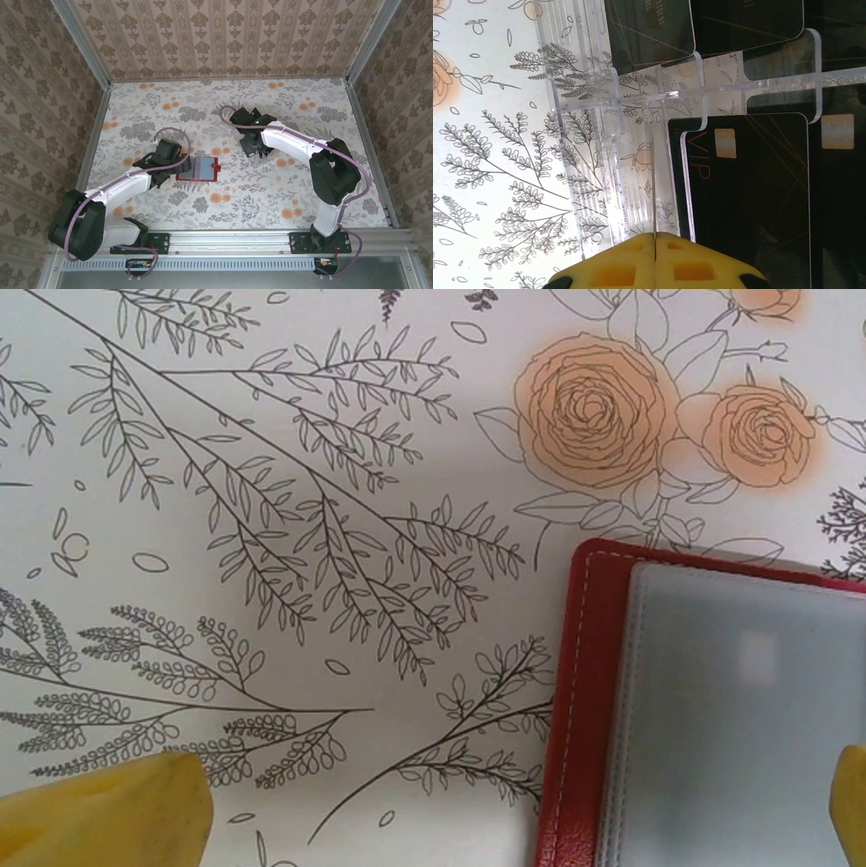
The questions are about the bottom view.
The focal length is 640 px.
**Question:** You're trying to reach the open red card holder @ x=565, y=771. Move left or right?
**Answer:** Right!

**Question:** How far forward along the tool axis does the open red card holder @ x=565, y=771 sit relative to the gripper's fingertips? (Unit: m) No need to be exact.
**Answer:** 0.03 m in the pointing direction.

